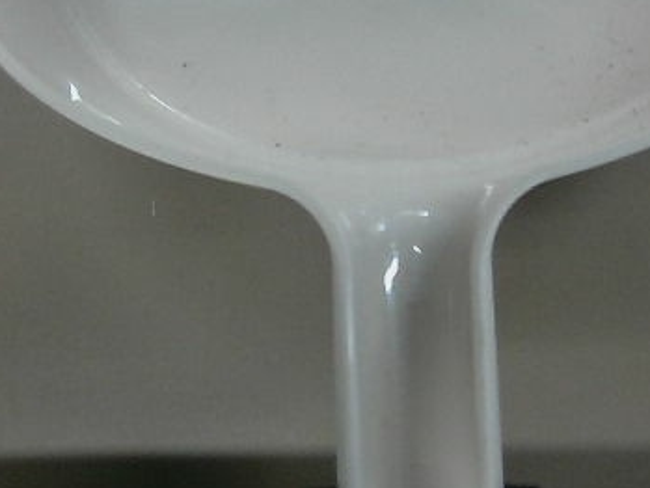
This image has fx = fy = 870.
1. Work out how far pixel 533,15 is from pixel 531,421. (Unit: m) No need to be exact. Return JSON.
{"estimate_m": 0.11}
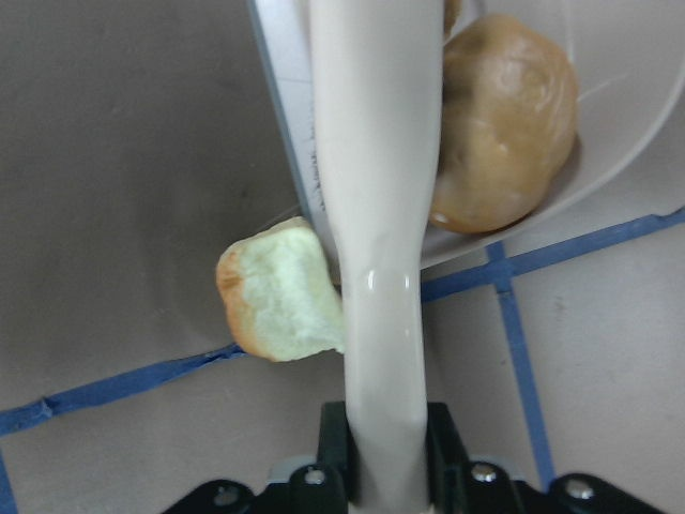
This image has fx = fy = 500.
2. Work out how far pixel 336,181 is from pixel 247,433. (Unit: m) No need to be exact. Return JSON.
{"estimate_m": 0.15}
